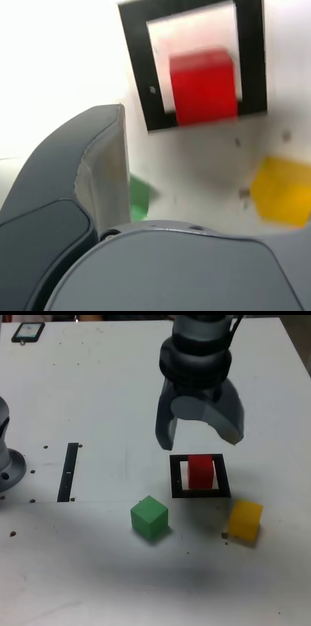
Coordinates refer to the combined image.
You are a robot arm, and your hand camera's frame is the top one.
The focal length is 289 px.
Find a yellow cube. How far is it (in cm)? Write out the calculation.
Location: (284, 188)
Edge pixels: (275, 223), (293, 160)
Span in pixels = √((293 − 275)² + (223 − 160)²) = 66 px
True span ≈ 5.5 cm
Depth = focal length × true span / span in pixels = 289 × 5.5 / 66 = 24.1 cm
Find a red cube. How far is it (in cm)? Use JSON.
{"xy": [204, 86], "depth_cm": 18.4}
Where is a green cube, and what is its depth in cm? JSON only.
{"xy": [140, 196], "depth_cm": 27.2}
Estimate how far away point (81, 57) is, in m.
0.229
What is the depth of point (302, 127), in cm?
22.9
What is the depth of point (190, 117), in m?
0.196
